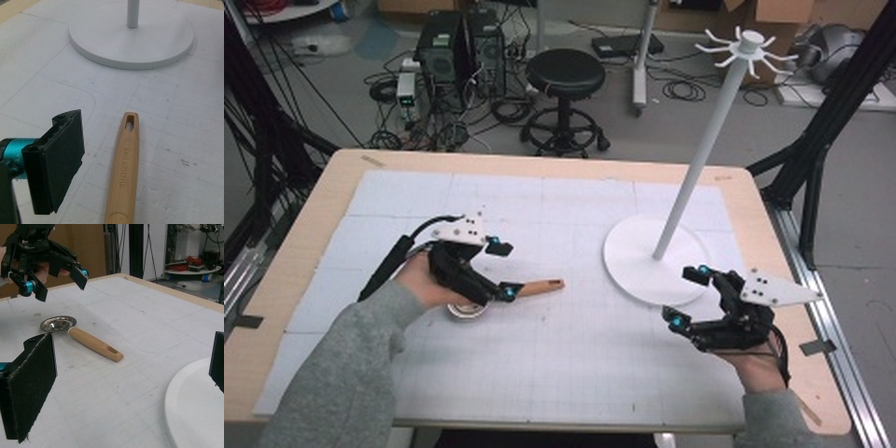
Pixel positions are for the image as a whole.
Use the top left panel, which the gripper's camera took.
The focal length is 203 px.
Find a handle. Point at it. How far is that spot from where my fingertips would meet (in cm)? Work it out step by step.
Where the fingertips would meet: pixel (155, 125), depth ~ 11.4 cm
Handle: pixel (123, 172), depth ~ 17.2 cm
Forward = object depth - fingertip depth = 17.2 - 11.4 = 5.8 cm
Right of the fingertips ~ -2.2 cm
Down from the fingertips ~ 4.4 cm
Straight-line distance = sqrt(forward**2 + right**2 + down**2) = sqrt(5.8**2 + (-2.2)**2 + 4.4**2) = 7.6 cm
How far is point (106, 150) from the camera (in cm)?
20.4
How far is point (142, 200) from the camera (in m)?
0.18
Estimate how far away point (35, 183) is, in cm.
6.8
